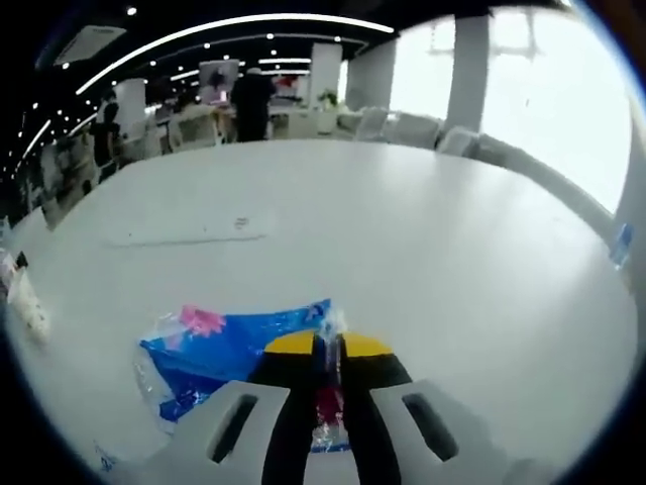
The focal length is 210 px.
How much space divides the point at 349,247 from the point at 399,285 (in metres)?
0.073

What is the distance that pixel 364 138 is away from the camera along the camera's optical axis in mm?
2103

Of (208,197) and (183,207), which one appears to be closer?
(183,207)

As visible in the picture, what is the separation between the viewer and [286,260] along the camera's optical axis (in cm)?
21.7

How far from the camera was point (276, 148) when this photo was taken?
0.628 meters

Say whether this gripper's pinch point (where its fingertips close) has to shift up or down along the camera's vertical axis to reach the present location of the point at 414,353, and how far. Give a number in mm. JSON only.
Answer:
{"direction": "down", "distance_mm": 33}

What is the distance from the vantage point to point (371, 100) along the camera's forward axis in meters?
4.040

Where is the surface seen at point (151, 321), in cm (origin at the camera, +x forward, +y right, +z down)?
(13.5, -16.0, 7.6)

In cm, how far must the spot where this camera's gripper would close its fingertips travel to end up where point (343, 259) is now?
10.3

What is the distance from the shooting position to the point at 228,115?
6.598 feet

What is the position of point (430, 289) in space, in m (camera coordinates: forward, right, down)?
(0.191, 0.103, 0.051)

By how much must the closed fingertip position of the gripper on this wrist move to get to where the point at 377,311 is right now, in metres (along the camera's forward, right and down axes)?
(0.043, 0.031, 0.007)

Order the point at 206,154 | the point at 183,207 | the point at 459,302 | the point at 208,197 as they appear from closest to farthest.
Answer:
1. the point at 459,302
2. the point at 183,207
3. the point at 208,197
4. the point at 206,154

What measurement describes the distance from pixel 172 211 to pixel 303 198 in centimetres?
22.8

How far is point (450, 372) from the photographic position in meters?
0.120

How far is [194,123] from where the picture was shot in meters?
1.603

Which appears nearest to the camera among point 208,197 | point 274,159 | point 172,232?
point 172,232

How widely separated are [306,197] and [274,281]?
0.590ft

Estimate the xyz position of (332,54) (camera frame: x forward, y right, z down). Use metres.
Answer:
(3.807, 0.135, -4.519)

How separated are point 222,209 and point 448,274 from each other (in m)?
0.318

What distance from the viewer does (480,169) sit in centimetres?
72.4

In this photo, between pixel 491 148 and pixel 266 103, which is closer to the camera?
pixel 491 148

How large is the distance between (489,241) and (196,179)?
1.919ft

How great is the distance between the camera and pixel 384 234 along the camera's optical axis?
0.865 feet

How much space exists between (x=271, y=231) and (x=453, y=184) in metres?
0.470

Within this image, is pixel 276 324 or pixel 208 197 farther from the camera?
pixel 208 197

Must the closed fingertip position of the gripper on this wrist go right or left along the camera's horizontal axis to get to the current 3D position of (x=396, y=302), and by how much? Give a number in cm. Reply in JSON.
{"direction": "right", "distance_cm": 5.1}
